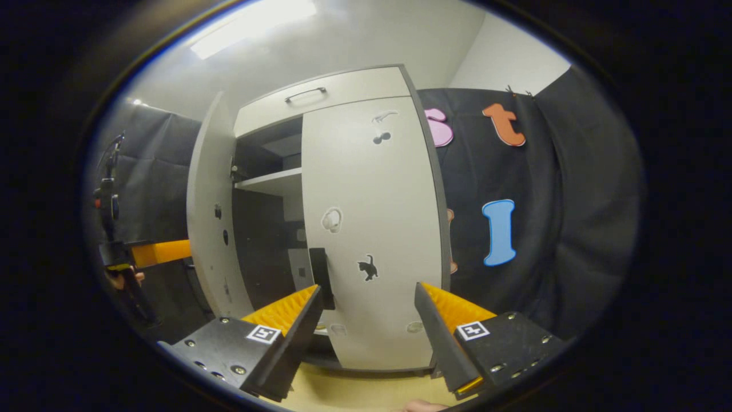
Which one is closer to the lens, the spot at [457, 106] or the spot at [305, 180], in this image?
the spot at [305, 180]
Distance of the spot at [311, 115] from the lens?
approx. 36.7 cm
How far into the scene is the spot at [460, 186], counting from the camera?
approx. 68.0 cm
How far back from the lens is the spot at [245, 217]?
approx. 44.8 cm
Pick the nearer of the spot at [276, 313] and the spot at [263, 212].
the spot at [276, 313]
